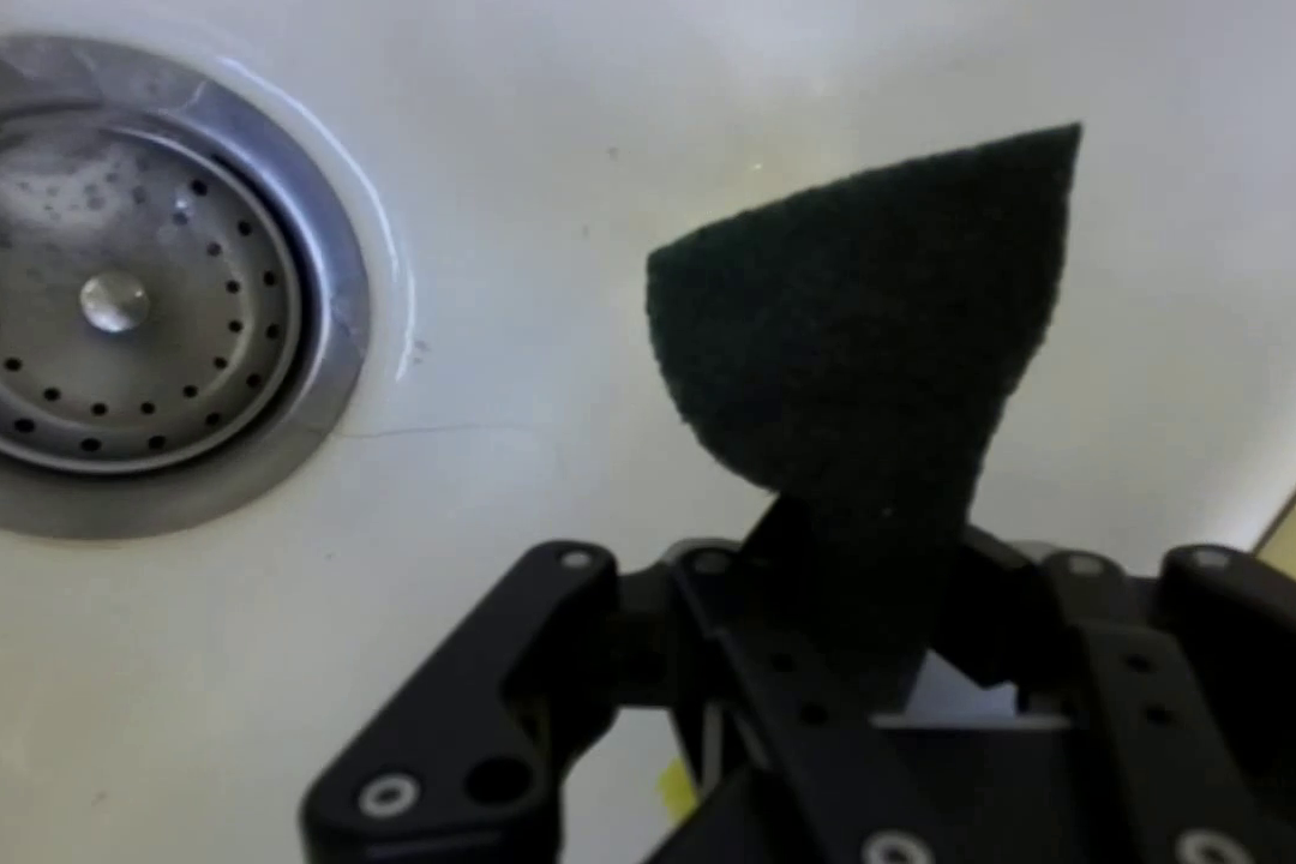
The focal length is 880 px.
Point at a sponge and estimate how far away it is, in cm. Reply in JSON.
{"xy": [871, 299], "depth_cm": 11.0}
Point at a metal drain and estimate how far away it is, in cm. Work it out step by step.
Location: (114, 299)
Endpoints: (133, 49), (133, 534)
Size in pixels = 534 - 49 = 485 px
Actual size ≈ 11.1 cm
Depth = focal length * actual size / size in pixels = 880 * 11.1 / 485 = 20.1 cm
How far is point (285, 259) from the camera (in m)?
0.218
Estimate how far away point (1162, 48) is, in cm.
32.4
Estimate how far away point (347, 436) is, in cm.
23.3
